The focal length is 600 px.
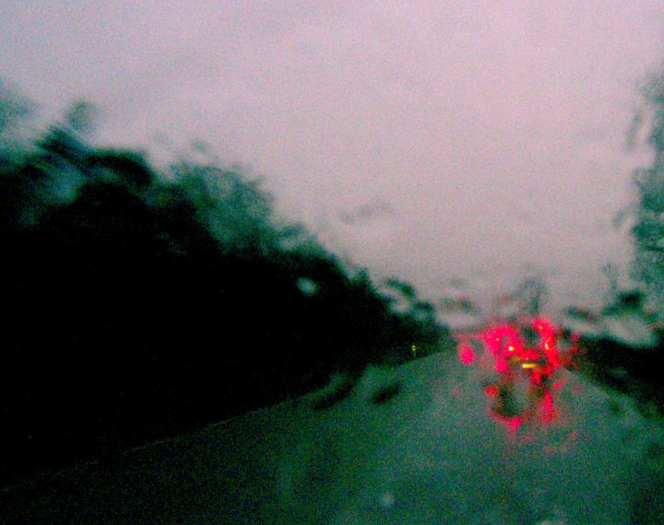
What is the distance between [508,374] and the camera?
17658 millimetres

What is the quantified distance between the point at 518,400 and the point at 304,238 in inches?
815

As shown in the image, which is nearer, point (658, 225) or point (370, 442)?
point (370, 442)

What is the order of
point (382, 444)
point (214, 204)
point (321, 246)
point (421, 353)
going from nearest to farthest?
point (382, 444)
point (214, 204)
point (321, 246)
point (421, 353)

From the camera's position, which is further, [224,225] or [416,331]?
[416,331]

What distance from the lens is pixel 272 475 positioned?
6865 millimetres

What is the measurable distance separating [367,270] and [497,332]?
13348 millimetres

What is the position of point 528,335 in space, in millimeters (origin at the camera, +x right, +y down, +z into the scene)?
(6017, 2201, 17860)

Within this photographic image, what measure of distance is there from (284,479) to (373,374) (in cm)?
1759

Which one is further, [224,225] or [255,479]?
[224,225]

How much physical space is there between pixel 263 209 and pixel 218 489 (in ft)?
70.6

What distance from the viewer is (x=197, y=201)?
20.8 meters

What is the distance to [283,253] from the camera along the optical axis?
29.0m

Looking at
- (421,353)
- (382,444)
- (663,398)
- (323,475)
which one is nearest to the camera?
(323,475)

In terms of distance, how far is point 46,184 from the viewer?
16.2 meters

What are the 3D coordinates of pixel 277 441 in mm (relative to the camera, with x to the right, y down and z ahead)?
(-772, 2609, 9159)

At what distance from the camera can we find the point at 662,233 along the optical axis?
23590 millimetres

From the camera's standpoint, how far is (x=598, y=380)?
1764 cm

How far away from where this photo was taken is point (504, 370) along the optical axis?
58.2ft

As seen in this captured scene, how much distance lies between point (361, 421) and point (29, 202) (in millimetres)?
9753

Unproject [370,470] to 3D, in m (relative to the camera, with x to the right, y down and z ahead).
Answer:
(0.41, 2.29, 6.67)

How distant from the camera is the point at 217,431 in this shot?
10.8 meters

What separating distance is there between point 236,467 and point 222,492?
3.52ft
